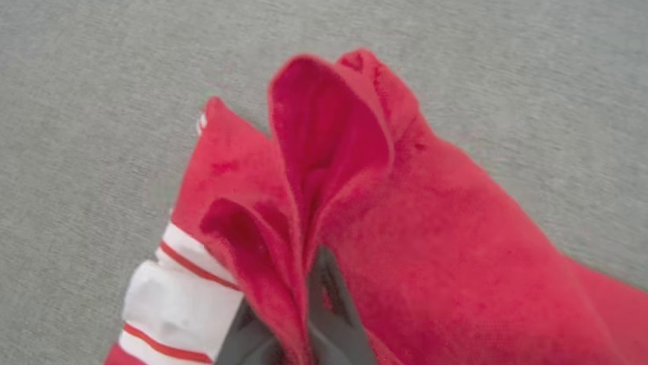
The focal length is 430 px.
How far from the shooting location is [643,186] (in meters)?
0.202

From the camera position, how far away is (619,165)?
0.675 feet

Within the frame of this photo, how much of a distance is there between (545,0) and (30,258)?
306 mm

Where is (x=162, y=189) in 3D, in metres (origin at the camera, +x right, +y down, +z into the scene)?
(-0.080, 0.004, 0.206)

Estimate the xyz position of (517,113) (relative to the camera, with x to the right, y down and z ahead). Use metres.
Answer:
(0.093, -0.033, 0.215)

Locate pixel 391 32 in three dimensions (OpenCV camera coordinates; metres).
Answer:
(0.036, -0.080, 0.232)

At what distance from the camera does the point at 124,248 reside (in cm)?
20.0

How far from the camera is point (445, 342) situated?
16.7 centimetres

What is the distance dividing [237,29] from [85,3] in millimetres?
104

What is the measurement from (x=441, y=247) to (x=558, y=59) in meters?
0.126

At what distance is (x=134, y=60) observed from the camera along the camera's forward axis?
0.765 feet

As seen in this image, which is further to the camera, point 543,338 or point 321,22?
point 321,22

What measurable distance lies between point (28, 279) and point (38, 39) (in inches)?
5.77

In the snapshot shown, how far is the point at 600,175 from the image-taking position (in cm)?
20.4

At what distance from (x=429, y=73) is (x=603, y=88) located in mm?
85

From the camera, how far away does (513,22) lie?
235mm

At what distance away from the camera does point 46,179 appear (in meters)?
0.213

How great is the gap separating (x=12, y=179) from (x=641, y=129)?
321mm

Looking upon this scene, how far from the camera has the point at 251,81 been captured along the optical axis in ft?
0.733
